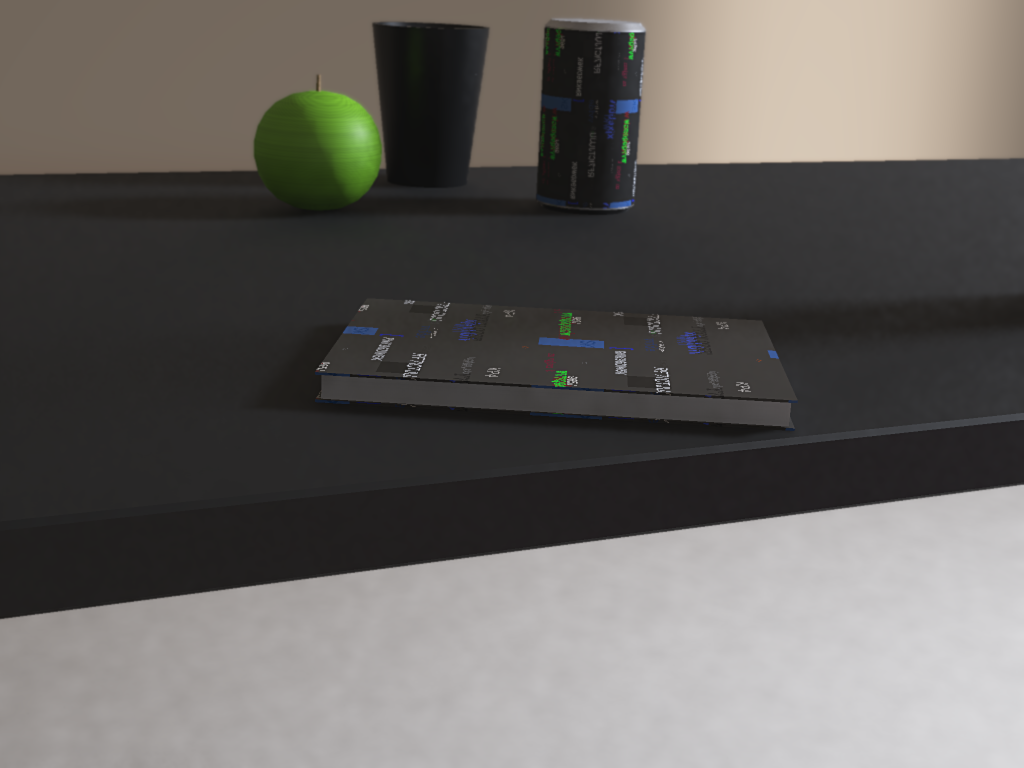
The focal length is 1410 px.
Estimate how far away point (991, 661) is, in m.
2.28
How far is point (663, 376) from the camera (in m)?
0.52
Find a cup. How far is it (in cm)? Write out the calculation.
Location: (429, 99)
Opposite edges: (431, 23), (431, 187)
Span in pixels = 187 − 23 = 164 px
True span ≈ 11.4 cm
Depth = focal length × true span / span in pixels = 1410 × 11.4 / 164 = 98.0 cm
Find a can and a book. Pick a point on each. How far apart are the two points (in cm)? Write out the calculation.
Can: pixel (590, 115), depth ≈ 90.0 cm
Book: pixel (559, 364), depth ≈ 53.3 cm
Offset across the image ≈ 16.7 cm
Depth offset = 90.0 − 53.3 = 36.7 cm
Straight-line distance = √(offset across the image² + depth offset²) = √(16.7² + 36.7²) = 40.3 cm
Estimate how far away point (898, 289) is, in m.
0.74
